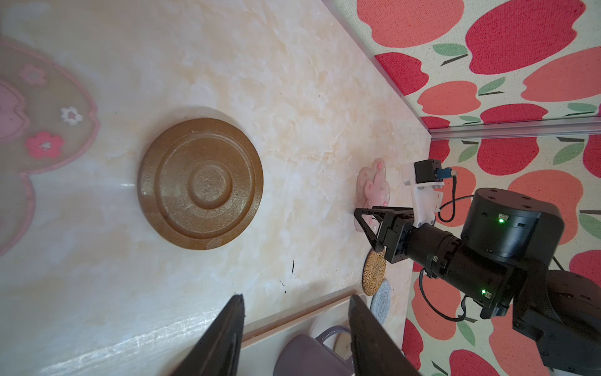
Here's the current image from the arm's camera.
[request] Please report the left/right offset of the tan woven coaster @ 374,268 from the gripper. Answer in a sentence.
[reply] Relative to the jaws, the side-to-side position of the tan woven coaster @ 374,268 is 7.1 inches right.
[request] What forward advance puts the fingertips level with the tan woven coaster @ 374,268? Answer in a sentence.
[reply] The forward distance from the fingertips along the gripper's pointing direction to the tan woven coaster @ 374,268 is 10.9 inches.
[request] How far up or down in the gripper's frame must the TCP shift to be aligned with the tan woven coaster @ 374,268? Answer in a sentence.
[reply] The up/down offset of the tan woven coaster @ 374,268 from the tool axis, in the gripper's own frame, is 11.0 inches down.
